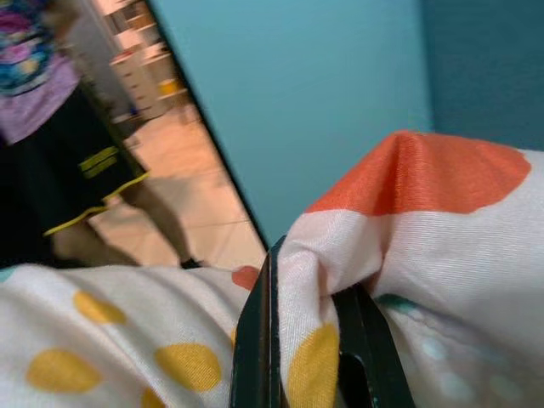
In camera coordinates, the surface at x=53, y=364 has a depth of 0.073 meters.
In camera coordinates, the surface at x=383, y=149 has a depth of 0.085 meters.
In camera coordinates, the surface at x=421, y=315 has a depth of 0.084 meters.
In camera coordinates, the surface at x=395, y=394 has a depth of 0.063 meters.
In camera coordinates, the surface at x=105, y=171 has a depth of 0.946 meters.
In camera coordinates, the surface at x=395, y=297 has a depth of 0.087 meters.
